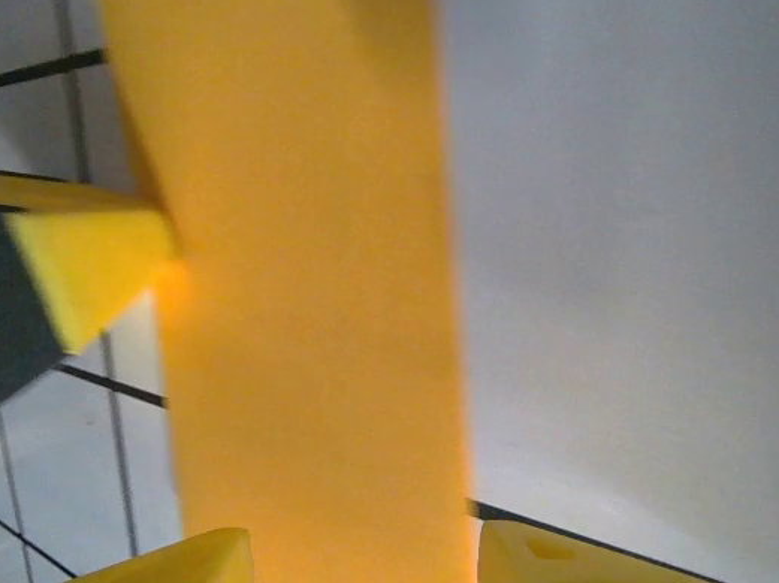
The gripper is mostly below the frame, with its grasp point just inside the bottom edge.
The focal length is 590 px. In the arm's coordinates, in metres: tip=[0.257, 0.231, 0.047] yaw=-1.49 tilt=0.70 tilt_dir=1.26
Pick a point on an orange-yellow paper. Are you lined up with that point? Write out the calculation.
Orange-yellow paper: at (281, 91)
Where the gripper would land if lowered straight down: (467, 475)
Error right in the picture ≈ -0.044 m
Error up in the picture ≈ 0.079 m
Picture right, in the arm's axes = (cos(yaw), sin(yaw)) = (cos(-1.49), sin(-1.49)) = (0.081, -0.997)
Picture up, in the arm's axes = (-sin(yaw), cos(yaw)) = (0.997, 0.081)
Move = error right · picture right + error up · picture up = -0.044 · (0.081, -0.997) + 0.079 · (0.997, 0.081) = (0.075, 0.050) m
Target = tip + move = (0.257, 0.231) + (0.075, 0.050) = (0.332, 0.281) m
Distance to move = √(0.075² + 0.050²) = 0.090 m
Lined up (within 0.02 m)? 0.090 ≥ 0.02, so no
